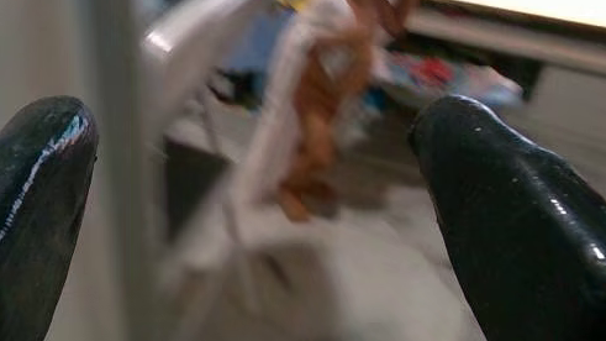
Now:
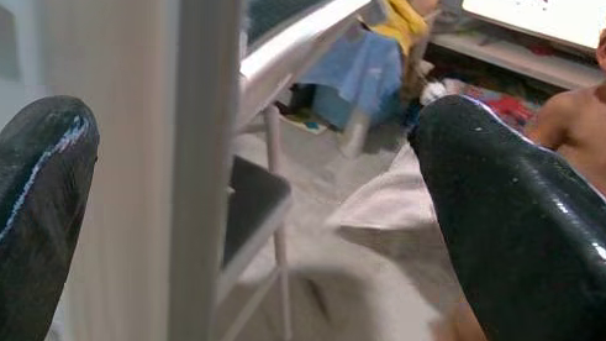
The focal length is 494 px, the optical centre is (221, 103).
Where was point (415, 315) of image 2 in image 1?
[368, 272]
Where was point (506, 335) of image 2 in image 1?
on the gripper
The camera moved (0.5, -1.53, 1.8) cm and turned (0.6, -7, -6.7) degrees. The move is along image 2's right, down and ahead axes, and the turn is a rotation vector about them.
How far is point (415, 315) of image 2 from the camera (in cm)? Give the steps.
Match in image 1: (368, 272)
Lens distortion: small
Corrected for the turn = (368, 272) rotated by (-0.6, 7, 6.7) degrees = (415, 306)
Shift in y = 306 − 315 = -9 px, too small to triangulate
Depth by eye ≈ 107.6 cm
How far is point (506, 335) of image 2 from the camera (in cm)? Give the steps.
Match in image 1: it moves with the camera, so can't triangulate
Depth by eye ≈ 7.3 cm
